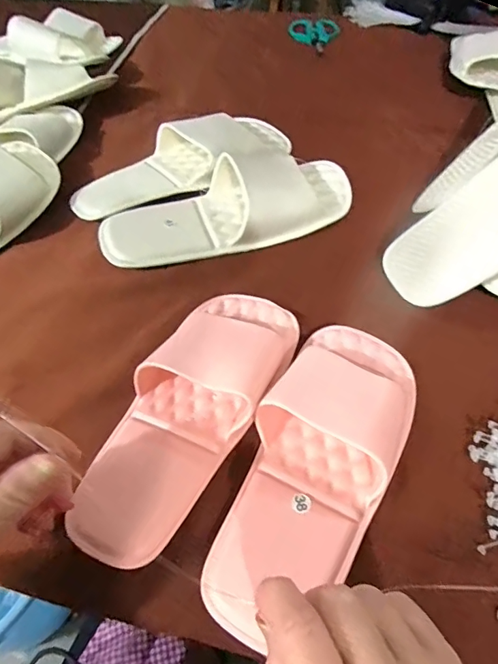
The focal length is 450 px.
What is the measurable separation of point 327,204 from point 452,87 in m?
0.337

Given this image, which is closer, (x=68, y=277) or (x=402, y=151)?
(x=68, y=277)

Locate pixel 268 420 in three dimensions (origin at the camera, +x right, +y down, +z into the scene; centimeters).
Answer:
(1.4, 6.7, 33.5)

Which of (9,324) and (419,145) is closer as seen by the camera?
(9,324)

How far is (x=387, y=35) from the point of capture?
76.1cm

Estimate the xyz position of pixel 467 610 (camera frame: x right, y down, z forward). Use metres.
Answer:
(0.130, 0.166, 0.265)

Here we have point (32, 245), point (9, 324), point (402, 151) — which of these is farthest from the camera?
point (402, 151)

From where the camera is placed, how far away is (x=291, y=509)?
0.293 m

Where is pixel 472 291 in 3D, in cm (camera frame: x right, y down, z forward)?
(20.2, -3.6, 40.5)

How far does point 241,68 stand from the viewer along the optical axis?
67.4cm

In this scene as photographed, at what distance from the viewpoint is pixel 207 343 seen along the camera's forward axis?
35.2 cm

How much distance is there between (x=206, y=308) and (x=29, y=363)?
0.160 m

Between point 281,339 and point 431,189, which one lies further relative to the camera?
point 431,189

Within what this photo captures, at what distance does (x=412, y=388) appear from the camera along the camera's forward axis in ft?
1.136

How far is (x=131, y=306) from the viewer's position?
42.0 centimetres

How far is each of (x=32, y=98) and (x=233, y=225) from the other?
344 millimetres

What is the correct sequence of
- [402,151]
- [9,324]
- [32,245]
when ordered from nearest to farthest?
[9,324] < [32,245] < [402,151]

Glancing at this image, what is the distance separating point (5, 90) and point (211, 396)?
56.9cm

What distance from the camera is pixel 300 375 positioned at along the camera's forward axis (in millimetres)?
332

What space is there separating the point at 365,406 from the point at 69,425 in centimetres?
22.7

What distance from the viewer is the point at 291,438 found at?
32.5 centimetres

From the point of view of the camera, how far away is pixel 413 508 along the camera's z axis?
305mm

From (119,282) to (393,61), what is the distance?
58.8 centimetres
